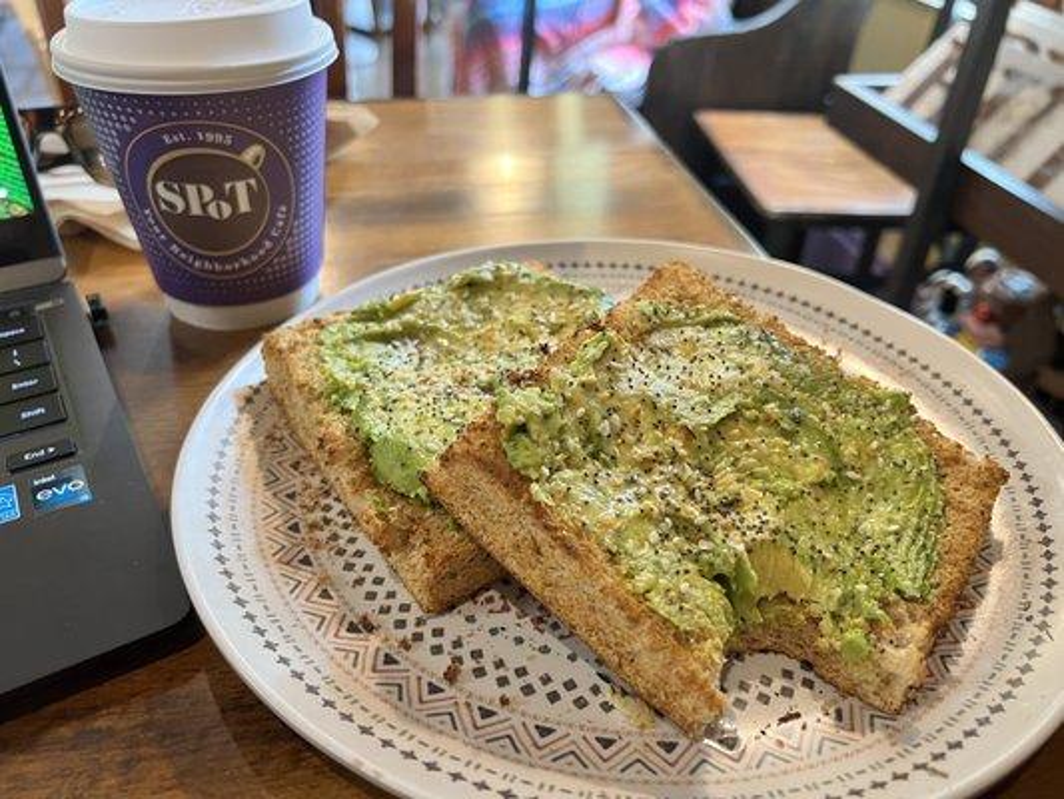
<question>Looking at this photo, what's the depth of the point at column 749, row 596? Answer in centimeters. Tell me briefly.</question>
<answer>The point at column 749, row 596 is at a depth of 27.2 cm.</answer>
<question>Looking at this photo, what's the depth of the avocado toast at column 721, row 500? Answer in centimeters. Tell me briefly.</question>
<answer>The avocado toast at column 721, row 500 is at a depth of 28.3 cm.</answer>
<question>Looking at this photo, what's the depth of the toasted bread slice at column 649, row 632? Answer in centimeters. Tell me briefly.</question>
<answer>The toasted bread slice at column 649, row 632 is at a depth of 25.9 cm.</answer>
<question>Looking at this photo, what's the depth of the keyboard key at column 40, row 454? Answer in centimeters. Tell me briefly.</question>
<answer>The keyboard key at column 40, row 454 is at a depth of 29.7 cm.</answer>
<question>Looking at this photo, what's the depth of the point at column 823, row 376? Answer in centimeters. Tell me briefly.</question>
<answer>The point at column 823, row 376 is at a depth of 31.9 cm.</answer>
